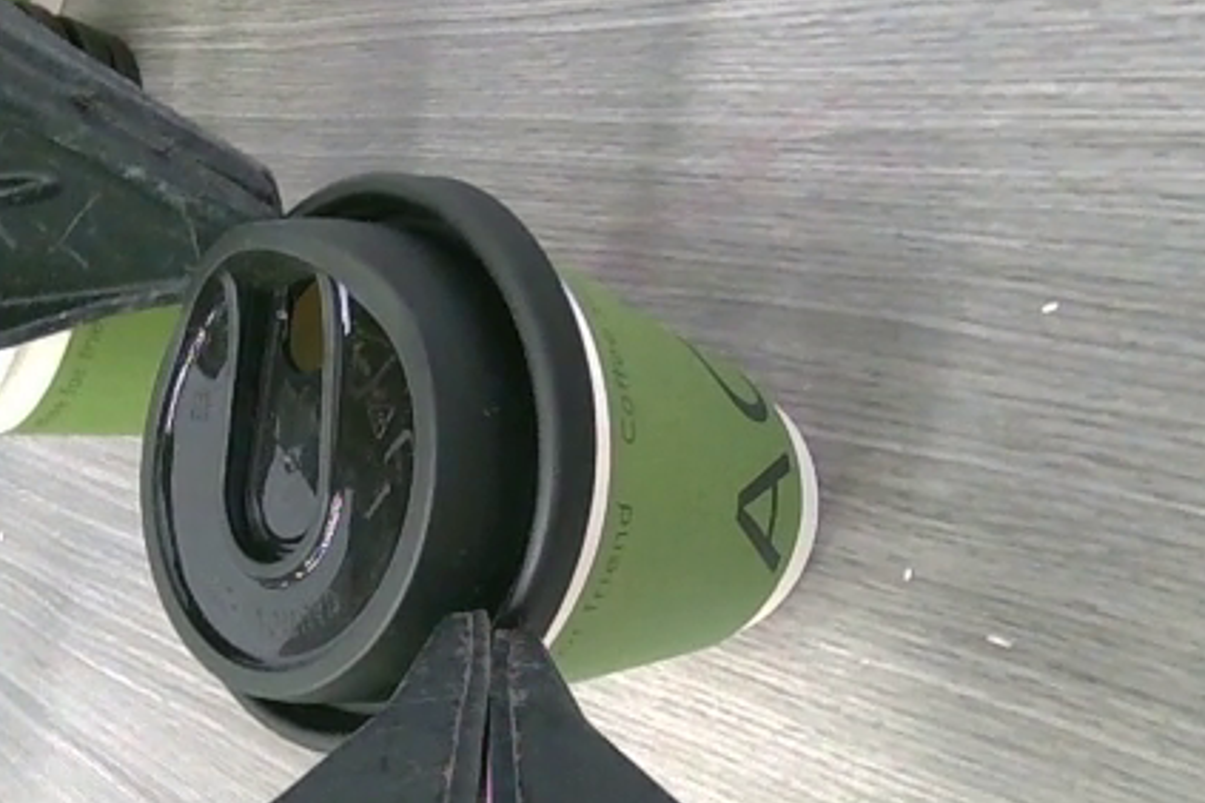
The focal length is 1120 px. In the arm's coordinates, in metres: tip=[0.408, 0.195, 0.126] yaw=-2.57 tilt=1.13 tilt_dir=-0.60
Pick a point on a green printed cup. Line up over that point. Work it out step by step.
Green printed cup: pixel (84, 380)
Spot straight below the gripper: (641, 657)
Error right in the image ≈ -0.148 m
Error up in the image ≈ 0.064 m
Image right, in the arm's axes = (cos(yaw), sin(yaw)) = (cos(-2.57), sin(-2.57)) = (-0.841, -0.541)
Image up, in the arm's axes = (-sin(yaw), cos(yaw)) = (0.541, -0.841)
Move = error right × image right + error up × image up = -0.148 × (-0.841, -0.541) + 0.064 × (0.541, -0.841) = (0.159, 0.026) m
Goal = tip + move = (0.408, 0.195) + (0.159, 0.026) = (0.567, 0.221) m
Distance to move = √(0.159² + 0.026²) = 0.161 m
Lined up before the move (within 0.02 m)? 0.161 ≥ 0.02, so no
